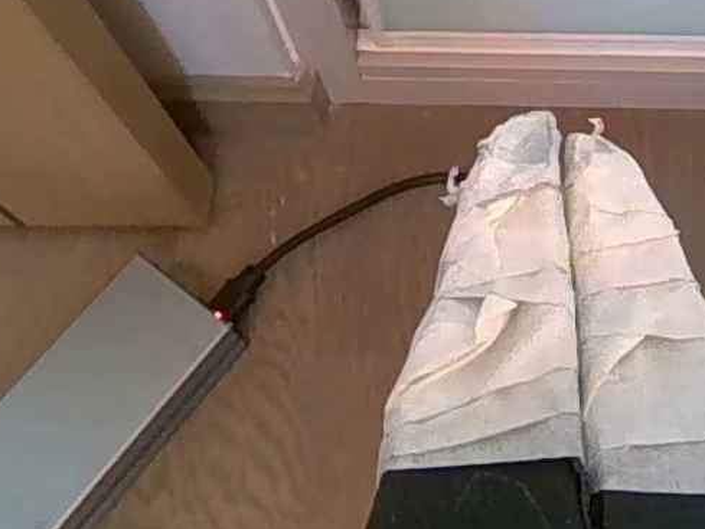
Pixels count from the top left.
- Need depth of the point at (x=617, y=58) from the camera. Give it in mm. Just the number.
= 728
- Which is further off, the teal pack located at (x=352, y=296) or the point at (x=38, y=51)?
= not in this picture
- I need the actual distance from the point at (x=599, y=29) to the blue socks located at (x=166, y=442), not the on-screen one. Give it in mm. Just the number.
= can't see any blue socks
- the depth at the flat grey metal box located at (x=85, y=417)? Give it in mm. Just the number.
= 709
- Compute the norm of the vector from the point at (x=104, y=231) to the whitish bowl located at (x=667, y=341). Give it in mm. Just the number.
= whitish bowl not found
- The point at (x=342, y=518) is how far from the camera? Give it in mm. Just the number.
= 699
